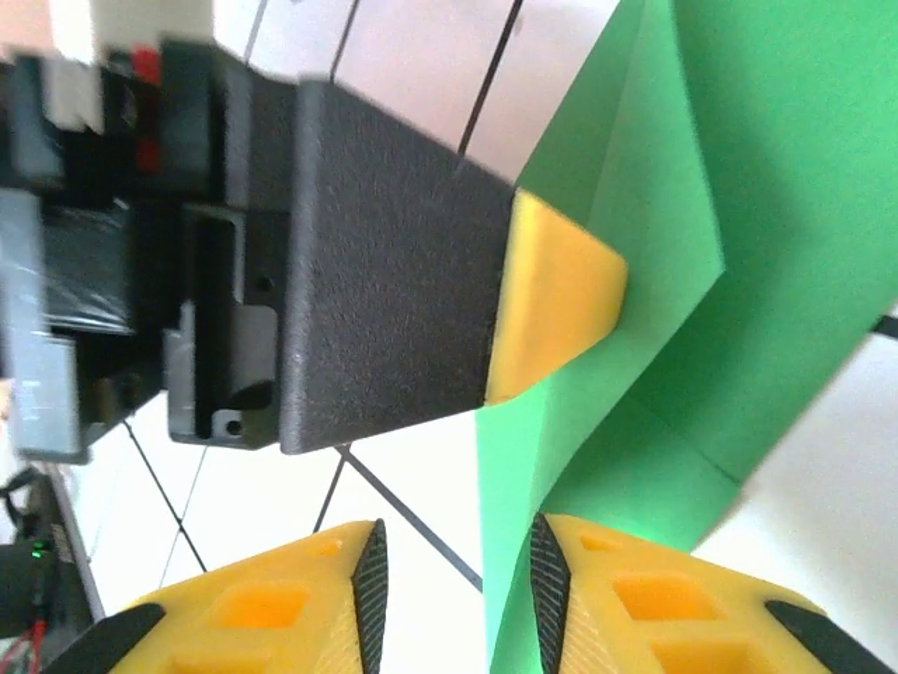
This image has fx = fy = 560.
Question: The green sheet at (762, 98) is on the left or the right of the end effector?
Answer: That's right.

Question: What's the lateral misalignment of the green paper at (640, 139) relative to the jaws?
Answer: I'd say 4.1 centimetres to the right.

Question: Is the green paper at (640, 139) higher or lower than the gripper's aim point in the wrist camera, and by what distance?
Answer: It's 5.8 centimetres up.

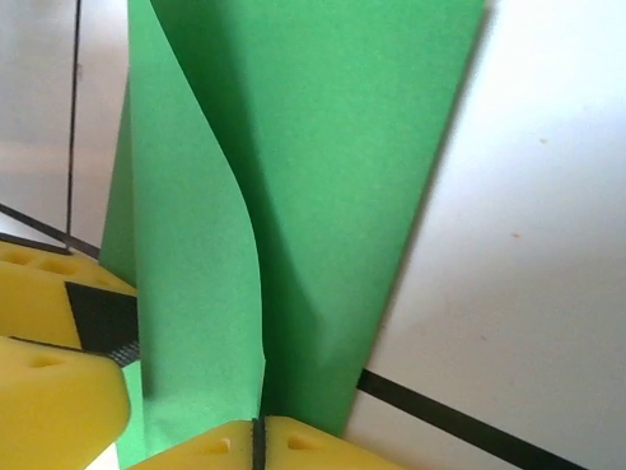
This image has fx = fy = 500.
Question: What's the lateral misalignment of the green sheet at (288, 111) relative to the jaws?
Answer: I'd say 0.5 centimetres to the right.

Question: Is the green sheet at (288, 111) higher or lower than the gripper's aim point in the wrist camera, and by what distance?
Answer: It's 5.6 centimetres up.

